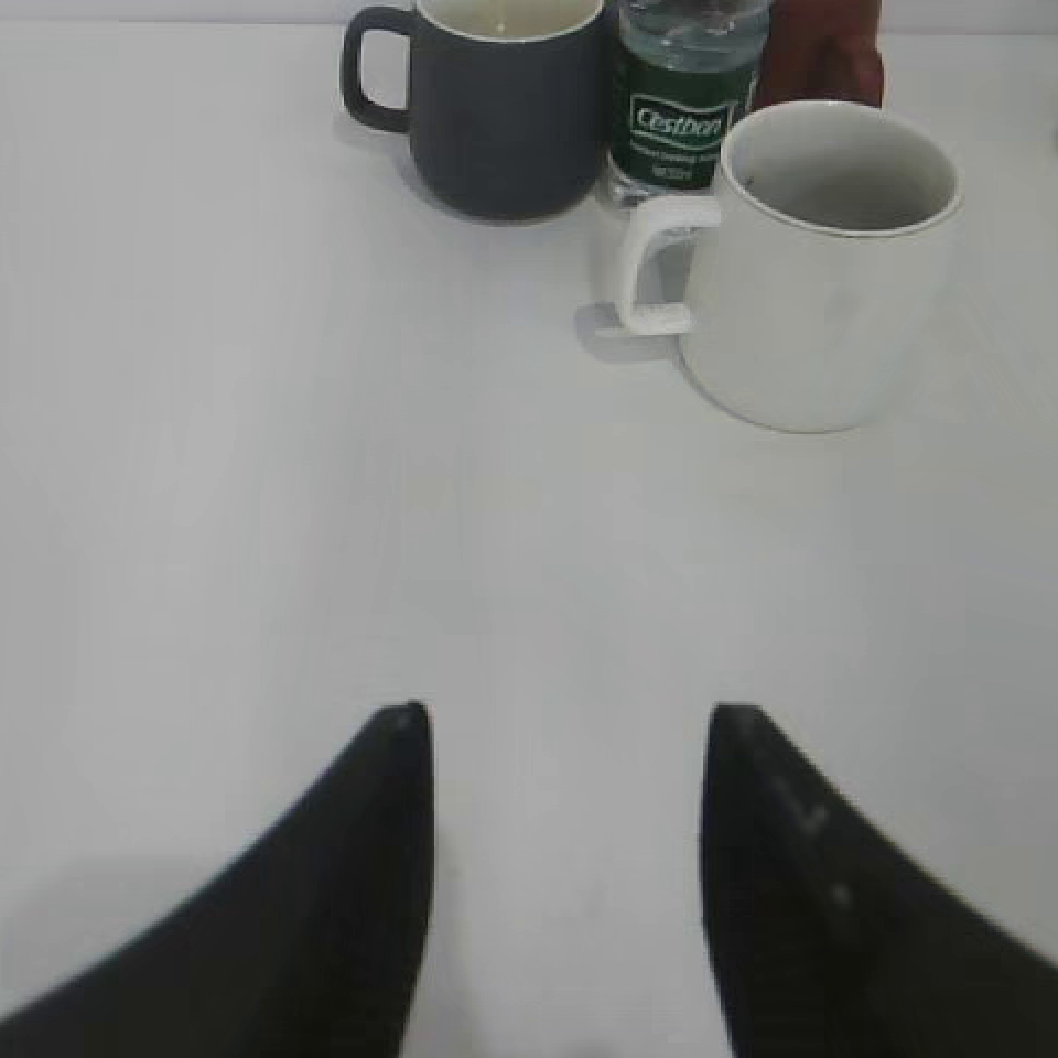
Any idea how wide the cup @ (x=823, y=331) is, in inches? About 3.9 inches.
For the log: distance between the cup @ (x=823, y=331) and the handle @ (x=682, y=214), in inches? About 2.4 inches.
Estimate depth: the handle @ (x=682, y=214). Use inches. About 14.5 inches.
the depth at the bottle @ (x=686, y=54), in inches? About 16.5 inches.
